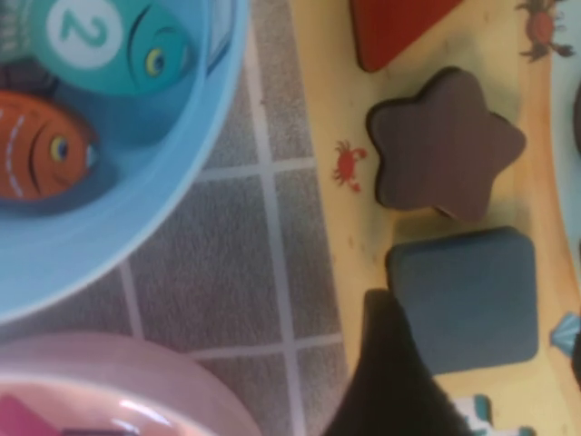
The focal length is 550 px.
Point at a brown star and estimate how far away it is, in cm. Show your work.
Position in the image: (445, 144)
Opposite edges: (392, 99), (486, 210)
Span in pixels = sqrt((486 - 392)^2 + (210 - 99)^2) = 145 px
Physical span: about 3.6 cm
Depth = focal length * physical span / span in pixels = 550 * 3.6 / 145 = 13.7 cm
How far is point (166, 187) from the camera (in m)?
0.099
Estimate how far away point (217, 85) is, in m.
0.096
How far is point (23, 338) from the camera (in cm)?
14.6
